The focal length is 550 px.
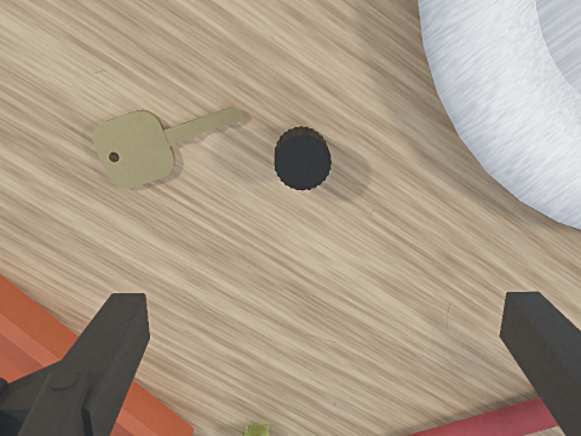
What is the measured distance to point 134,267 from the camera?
0.234 m

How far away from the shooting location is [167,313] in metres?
0.242

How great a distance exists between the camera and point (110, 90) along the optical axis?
0.689ft

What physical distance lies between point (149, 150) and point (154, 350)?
0.092 m

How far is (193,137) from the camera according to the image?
0.700 ft

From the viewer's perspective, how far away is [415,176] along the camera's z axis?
223mm

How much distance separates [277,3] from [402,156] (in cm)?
7.5

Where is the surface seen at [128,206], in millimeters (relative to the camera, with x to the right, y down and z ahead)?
(-66, -5, 225)

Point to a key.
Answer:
(149, 143)

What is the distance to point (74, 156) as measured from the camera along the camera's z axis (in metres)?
0.218

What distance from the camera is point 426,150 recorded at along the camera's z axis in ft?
0.721

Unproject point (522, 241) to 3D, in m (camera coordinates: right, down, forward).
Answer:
(0.098, 0.010, 0.233)

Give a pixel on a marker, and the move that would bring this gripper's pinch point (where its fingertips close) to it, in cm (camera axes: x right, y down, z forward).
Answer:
(500, 422), offset (8.7, 6.9, 11.8)

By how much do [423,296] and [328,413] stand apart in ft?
0.240

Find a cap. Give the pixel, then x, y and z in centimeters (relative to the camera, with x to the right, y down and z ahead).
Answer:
[301,159], at (0.4, -2.2, 20.3)

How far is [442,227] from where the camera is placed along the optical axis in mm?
230
